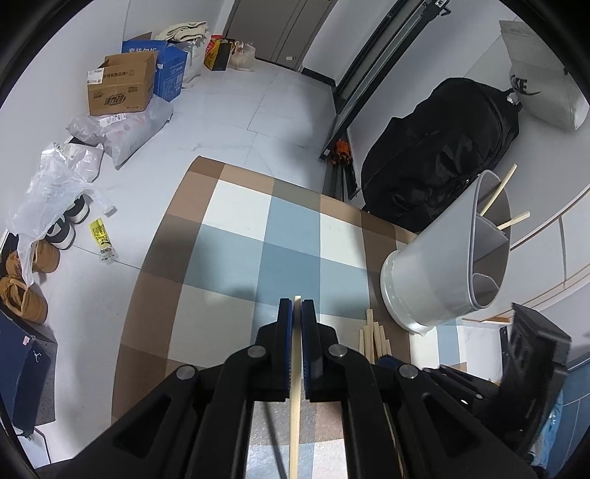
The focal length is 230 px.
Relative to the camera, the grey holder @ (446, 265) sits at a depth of 6.4 in.
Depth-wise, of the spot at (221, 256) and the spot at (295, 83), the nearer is the spot at (221, 256).
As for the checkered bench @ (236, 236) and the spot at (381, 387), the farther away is the checkered bench @ (236, 236).
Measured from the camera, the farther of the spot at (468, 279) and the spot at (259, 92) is the spot at (259, 92).
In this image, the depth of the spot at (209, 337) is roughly 6.2 in.
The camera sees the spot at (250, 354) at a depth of 2.9 in.
